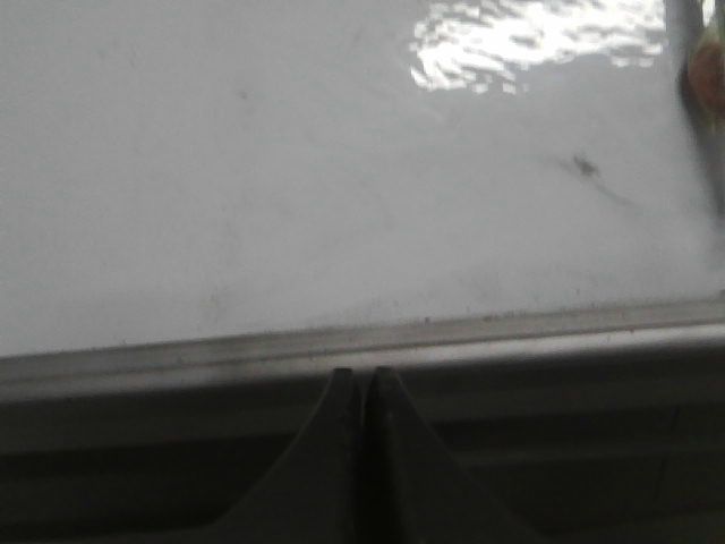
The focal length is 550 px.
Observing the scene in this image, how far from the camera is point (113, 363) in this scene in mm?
230

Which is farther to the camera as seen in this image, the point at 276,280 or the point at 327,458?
the point at 276,280

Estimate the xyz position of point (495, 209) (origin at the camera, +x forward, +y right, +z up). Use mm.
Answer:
(224, 53, 15)

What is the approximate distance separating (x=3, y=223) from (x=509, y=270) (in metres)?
0.219

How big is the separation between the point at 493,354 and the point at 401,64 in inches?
4.95

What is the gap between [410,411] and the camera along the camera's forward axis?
0.311ft

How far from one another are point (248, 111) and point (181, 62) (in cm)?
3.9

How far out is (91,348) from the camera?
234 mm

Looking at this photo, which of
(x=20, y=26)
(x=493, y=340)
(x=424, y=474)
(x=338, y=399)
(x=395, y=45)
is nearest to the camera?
(x=424, y=474)

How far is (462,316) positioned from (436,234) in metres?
0.035

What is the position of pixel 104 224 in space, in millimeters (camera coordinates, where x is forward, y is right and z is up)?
(242, -112, 10)

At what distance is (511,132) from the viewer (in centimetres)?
22.8

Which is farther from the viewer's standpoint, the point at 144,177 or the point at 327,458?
the point at 144,177

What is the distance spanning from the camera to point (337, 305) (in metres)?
0.226

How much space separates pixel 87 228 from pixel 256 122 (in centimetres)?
8.6

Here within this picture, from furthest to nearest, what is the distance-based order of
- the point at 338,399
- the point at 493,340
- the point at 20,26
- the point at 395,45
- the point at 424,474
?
the point at 20,26
the point at 395,45
the point at 493,340
the point at 338,399
the point at 424,474

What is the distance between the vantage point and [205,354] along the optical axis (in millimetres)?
226

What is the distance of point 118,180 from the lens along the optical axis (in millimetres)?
244

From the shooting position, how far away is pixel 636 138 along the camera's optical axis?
221mm

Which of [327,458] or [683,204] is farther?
[683,204]

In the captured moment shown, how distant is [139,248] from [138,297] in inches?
0.82

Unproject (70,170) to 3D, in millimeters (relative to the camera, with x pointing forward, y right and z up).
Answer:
(247, -129, 34)

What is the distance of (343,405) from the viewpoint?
10.0cm
